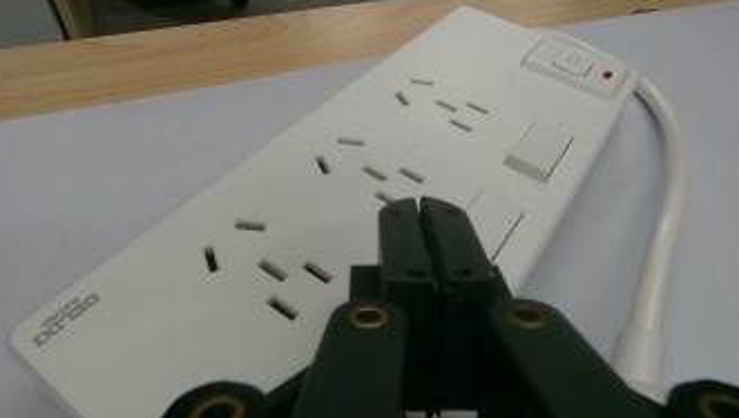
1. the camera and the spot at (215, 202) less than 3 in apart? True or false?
False.
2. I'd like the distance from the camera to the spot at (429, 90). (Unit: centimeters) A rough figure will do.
18
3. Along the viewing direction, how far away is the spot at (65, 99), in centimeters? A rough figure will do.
23
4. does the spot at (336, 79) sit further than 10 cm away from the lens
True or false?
True.
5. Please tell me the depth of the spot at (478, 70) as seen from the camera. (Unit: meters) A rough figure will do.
0.19
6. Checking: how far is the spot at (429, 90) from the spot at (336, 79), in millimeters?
60
